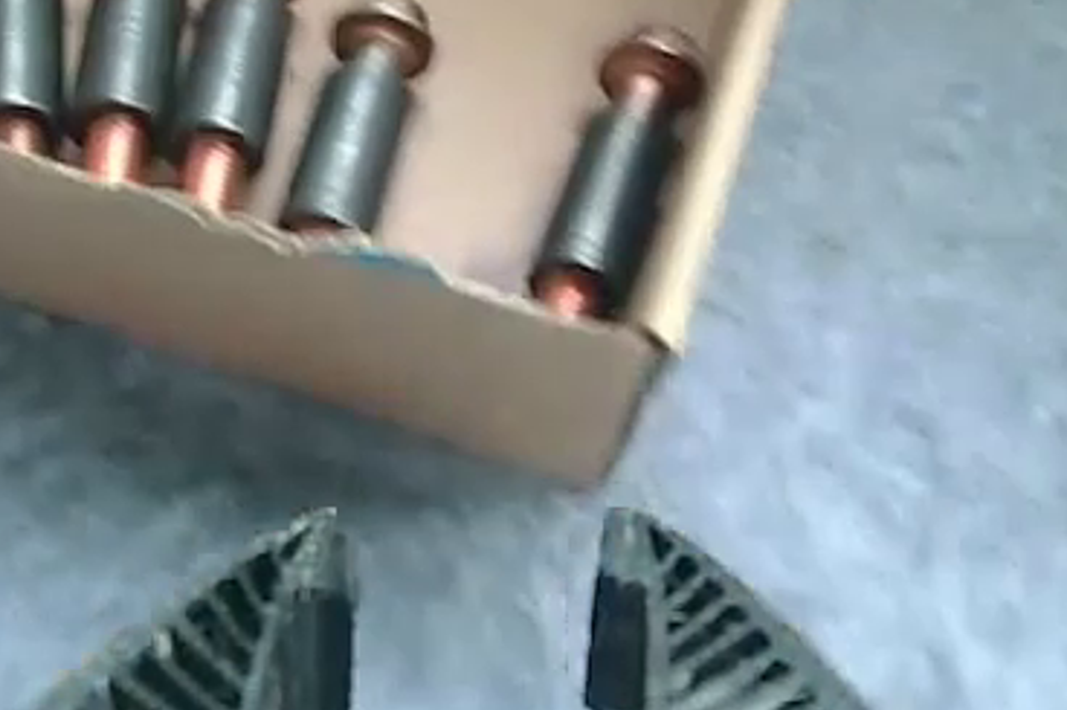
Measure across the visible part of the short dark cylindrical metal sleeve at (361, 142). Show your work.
Real span ≈ 1.5 cm
Edges: (311, 127), (394, 152)
Span in pixels = sqrt((394 - 311)^2 + (152 - 127)^2) = 87 px
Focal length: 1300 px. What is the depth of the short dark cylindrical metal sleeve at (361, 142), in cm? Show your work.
Distance = focal length * real span / span in pixels = 1300 * 1.5 / 87 = 22.4 cm
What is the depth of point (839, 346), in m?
0.23
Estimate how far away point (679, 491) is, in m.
0.22
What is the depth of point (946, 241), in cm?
24.7
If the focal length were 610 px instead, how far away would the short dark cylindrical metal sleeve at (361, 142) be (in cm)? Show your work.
Distance = focal length * real span / span in pixels = 610 * 1.5 / 87 = 10.5 cm
